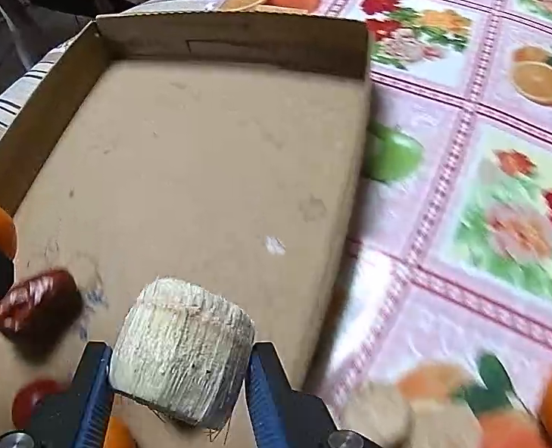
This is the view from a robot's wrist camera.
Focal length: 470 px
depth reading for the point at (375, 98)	286 mm
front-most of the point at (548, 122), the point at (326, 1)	The point at (548, 122)
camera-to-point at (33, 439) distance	70 mm
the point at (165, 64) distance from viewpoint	320 mm
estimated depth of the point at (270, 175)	257 mm
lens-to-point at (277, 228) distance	240 mm
